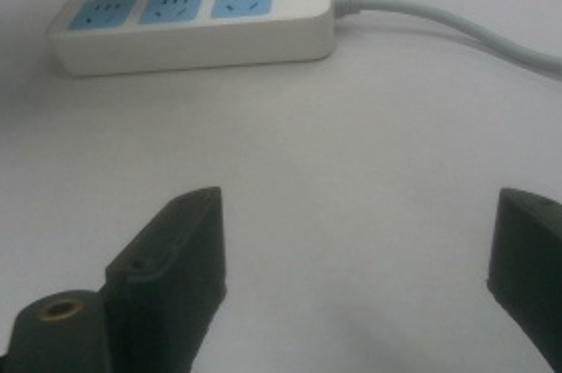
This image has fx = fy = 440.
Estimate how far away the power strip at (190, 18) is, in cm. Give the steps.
True size ~ 16.2 cm
Opposite edges: (49, 29), (332, 9)
Size in pixels = sqrt((332 - 49)**2 + (29 - 9)**2) = 284 px
Distance from the camera = focal length * true size / size in pixels = 440 * 16.2 / 284 = 25.1 cm
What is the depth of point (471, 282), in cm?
16.8
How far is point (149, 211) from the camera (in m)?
0.20
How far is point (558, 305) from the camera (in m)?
0.08
